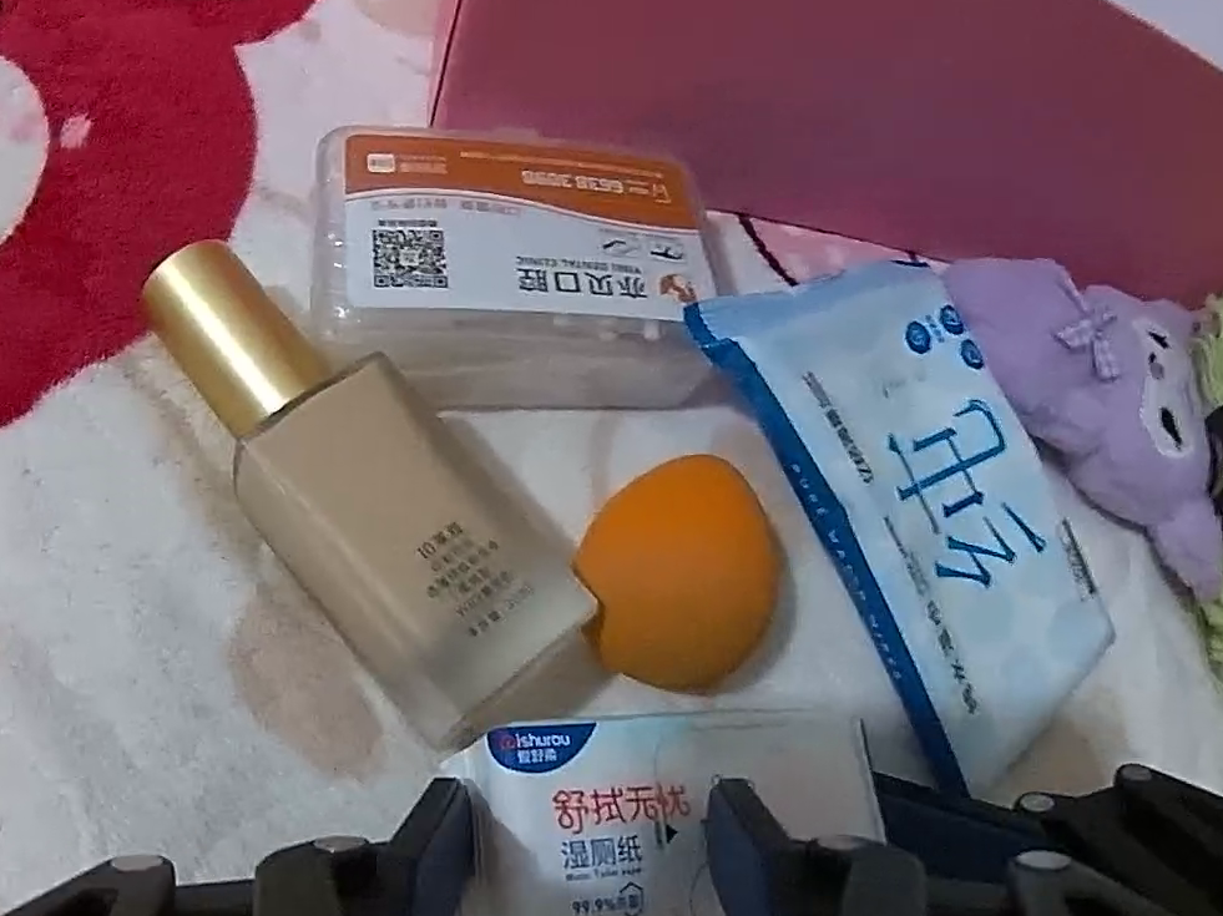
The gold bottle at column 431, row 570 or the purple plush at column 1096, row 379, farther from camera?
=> The purple plush
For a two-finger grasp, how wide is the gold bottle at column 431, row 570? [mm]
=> Approximately 38 mm
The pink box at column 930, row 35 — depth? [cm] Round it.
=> Approximately 17 cm
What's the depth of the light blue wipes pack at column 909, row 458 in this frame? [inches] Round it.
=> Approximately 8 in
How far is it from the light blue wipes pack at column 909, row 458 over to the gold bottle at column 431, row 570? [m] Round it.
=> Approximately 0.11 m
